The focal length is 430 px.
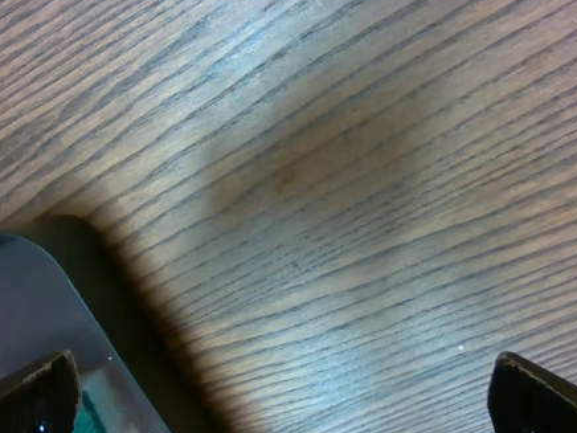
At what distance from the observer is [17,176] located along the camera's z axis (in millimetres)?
193

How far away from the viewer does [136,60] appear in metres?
0.176

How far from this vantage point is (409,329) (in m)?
0.208

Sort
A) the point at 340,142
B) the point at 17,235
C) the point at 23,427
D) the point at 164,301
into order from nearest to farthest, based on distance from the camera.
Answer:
the point at 23,427
the point at 17,235
the point at 340,142
the point at 164,301

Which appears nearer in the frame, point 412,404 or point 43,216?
point 43,216

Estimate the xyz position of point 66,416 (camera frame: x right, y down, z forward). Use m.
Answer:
(-0.047, 0.043, 0.090)

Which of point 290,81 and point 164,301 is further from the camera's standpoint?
point 164,301

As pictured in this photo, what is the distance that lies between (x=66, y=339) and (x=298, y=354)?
118 mm

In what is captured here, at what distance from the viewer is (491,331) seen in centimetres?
20.7

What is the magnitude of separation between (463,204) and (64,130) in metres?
0.178

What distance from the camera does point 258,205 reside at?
19.3 cm

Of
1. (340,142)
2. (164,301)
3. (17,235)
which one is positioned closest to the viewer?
(17,235)

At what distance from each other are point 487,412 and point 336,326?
0.093 metres

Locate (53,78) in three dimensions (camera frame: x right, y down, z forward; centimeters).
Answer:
(-9.9, -5.8, 17.9)

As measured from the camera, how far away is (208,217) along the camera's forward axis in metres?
0.195

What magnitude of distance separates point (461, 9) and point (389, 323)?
0.139 meters

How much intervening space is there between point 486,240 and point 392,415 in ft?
0.342

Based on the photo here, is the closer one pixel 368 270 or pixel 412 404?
pixel 368 270

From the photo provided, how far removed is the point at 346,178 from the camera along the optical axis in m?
0.187

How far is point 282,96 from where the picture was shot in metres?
0.178

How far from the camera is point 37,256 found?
0.661ft

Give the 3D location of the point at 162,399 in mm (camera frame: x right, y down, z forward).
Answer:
(-58, 83, 194)

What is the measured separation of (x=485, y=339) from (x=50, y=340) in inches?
8.52
